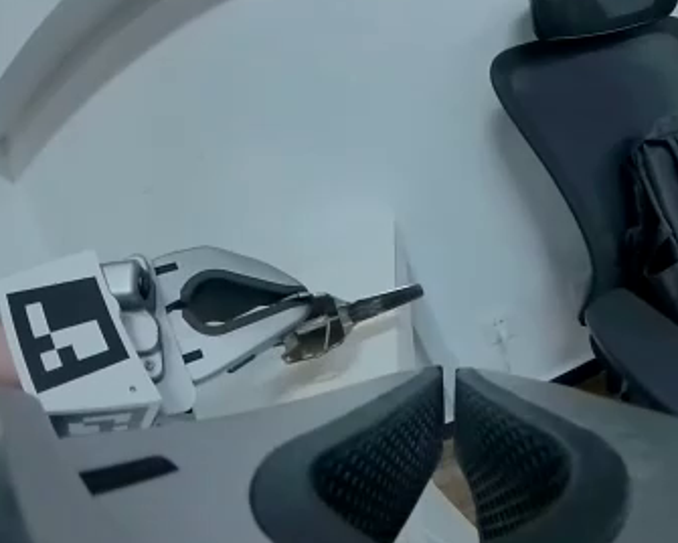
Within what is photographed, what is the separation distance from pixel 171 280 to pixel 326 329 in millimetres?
127

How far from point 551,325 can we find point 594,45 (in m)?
0.76

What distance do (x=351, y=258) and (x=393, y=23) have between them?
0.49 m

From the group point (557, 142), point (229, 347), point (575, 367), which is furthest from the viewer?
point (575, 367)

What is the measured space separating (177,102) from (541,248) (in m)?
0.96

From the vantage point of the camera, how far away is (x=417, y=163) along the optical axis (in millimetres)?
626

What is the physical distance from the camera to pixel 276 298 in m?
0.26

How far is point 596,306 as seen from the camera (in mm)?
320

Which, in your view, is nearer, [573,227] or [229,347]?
[229,347]

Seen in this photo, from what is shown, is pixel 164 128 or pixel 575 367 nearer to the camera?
pixel 164 128

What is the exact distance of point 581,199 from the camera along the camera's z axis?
42.1 centimetres

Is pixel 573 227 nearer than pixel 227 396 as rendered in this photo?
No

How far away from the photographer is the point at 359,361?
29.1 cm

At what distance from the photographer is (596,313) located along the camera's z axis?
314 millimetres

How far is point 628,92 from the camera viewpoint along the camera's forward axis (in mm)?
342

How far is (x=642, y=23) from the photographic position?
0.911ft

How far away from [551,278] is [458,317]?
0.28 m

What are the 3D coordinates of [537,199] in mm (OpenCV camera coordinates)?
(469, -164, 613)

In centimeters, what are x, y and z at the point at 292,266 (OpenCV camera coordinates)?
(-9.9, -1.0, 67.8)

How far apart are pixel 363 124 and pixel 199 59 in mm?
406

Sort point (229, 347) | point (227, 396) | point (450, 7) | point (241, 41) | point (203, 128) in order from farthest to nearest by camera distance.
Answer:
point (203, 128), point (241, 41), point (450, 7), point (227, 396), point (229, 347)

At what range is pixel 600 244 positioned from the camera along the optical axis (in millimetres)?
423

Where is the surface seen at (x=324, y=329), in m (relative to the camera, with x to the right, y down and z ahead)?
(-0.013, 0.049, 0.272)
